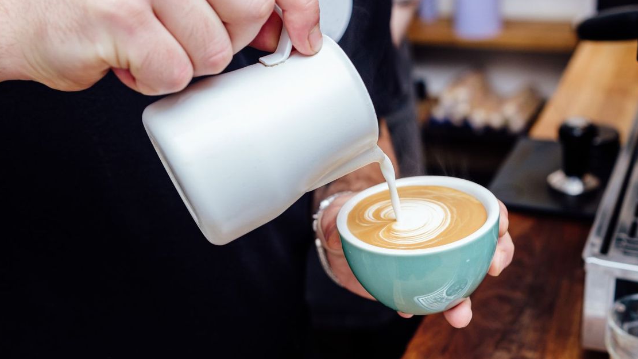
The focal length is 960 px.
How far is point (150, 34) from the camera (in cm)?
44.9
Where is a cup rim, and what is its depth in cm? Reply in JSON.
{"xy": [424, 181], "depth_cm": 62.0}
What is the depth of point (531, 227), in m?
0.808
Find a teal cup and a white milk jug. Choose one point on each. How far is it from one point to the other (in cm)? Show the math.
Teal cup: pixel (427, 263), depth ≈ 52.8 cm
White milk jug: pixel (264, 137), depth ≈ 48.5 cm
Difference in the image plane ≈ 11.1 cm
Depth difference = 52.8 - 48.5 = 4.3 cm
Distance = √(difference in the image plane² + depth difference²) = √(11.1² + 4.3²) = 11.9 cm
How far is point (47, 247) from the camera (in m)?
0.636
